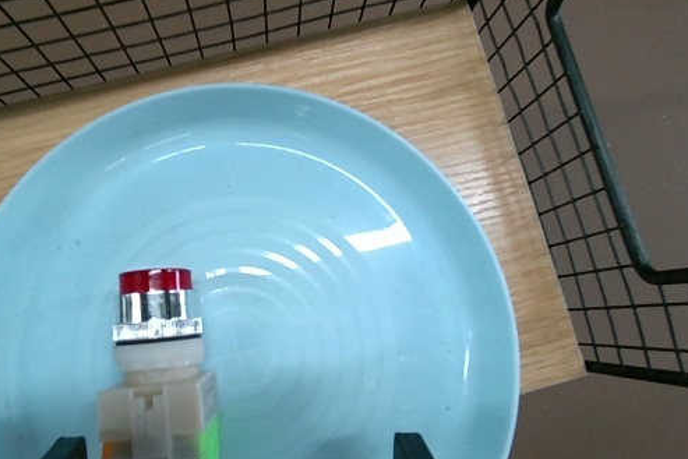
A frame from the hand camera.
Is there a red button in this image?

yes

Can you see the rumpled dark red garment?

no

